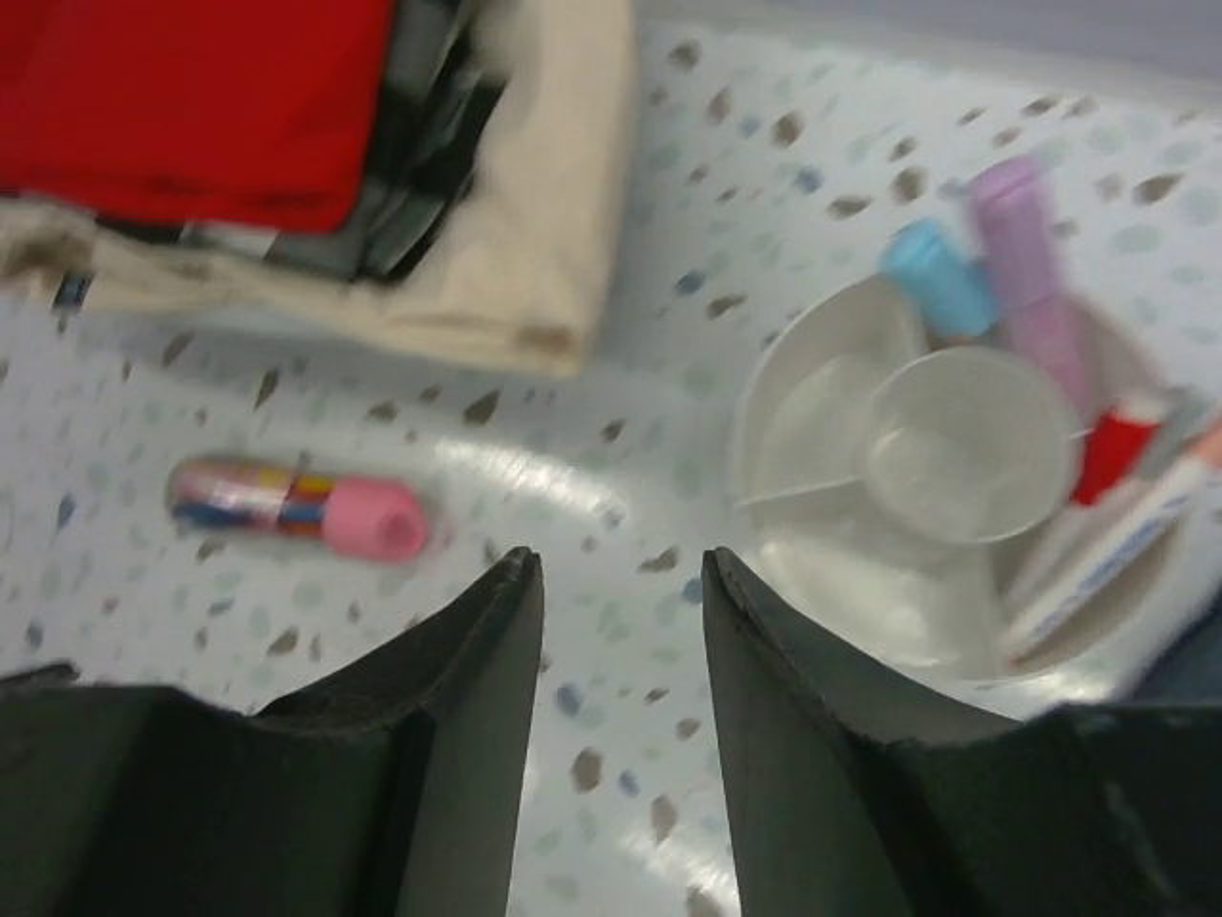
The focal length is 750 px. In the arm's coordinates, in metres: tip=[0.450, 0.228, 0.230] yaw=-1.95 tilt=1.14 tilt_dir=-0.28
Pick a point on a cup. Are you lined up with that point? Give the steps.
Cup: pixel (969, 447)
Spot straight below the gripper: (724, 622)
Error right in the image ~ 0.094 m
Error up in the image ~ 0.051 m
Image right, in the arm's axes = (cos(yaw), sin(yaw)) = (cos(-1.95), sin(-1.95)) = (-0.370, -0.929)
Image up, in the arm's axes = (-sin(yaw), cos(yaw)) = (0.929, -0.370)
Move = error right * image right + error up * image up = 0.094 * (-0.370, -0.929) + 0.051 * (0.929, -0.370) = (0.013, -0.106) m
New position = tip + move = (0.450, 0.228) + (0.013, -0.106) = (0.463, 0.122) m
Length of the move = sqrt(0.013**2 + (-0.106)**2) = 0.107 m
Lined up (within 0.02 m)? 0.107 >= 0.02, so no
